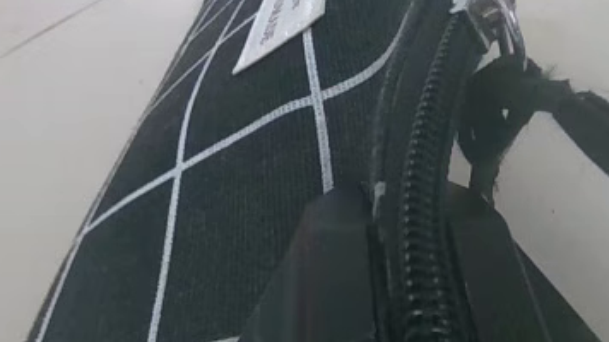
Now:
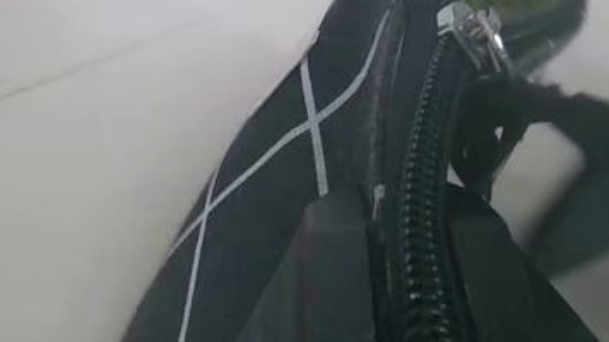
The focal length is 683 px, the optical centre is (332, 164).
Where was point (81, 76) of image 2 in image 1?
[95, 12]
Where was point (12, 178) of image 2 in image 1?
[39, 117]
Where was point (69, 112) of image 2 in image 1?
[87, 48]
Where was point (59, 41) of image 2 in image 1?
out of view
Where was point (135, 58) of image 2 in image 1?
out of view
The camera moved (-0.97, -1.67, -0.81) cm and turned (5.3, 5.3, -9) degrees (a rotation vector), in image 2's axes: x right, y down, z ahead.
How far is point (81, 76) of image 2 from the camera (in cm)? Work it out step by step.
In image 1: (95, 12)
Lens distortion: small
Without the rotation = (95, 12) rotated by (-5.3, -5.3, 9) degrees = (50, 32)
Disparity in y = 32 - 76 = -44 px
Pixels from centre = 32 - 164 = -132 px
Depth = (focal length * move down - pixels from centre * move ahead) / disparity = (683 * (-1.67) - (-132) * (-0.81)) / (-44) = (-1140.61 - 106.92) / (-44) = -1247.53 / (-44) = 28.4 cm
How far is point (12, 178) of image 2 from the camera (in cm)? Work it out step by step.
In image 1: (39, 117)
Lens distortion: small
Without the rotation = (39, 117) rotated by (-5.3, -5.3, 9) degrees = (-30, 127)
Disparity in y = 127 - 178 = -51 px
Pixels from centre = 127 - 164 = -37 px
Depth = (focal length * move down - pixels from centre * move ahead) / disparity = (683 * (-1.67) - (-37) * (-0.81)) / (-51) = (-1140.61 - 29.97) / (-51) = -1170.58 / (-51) = 23.0 cm
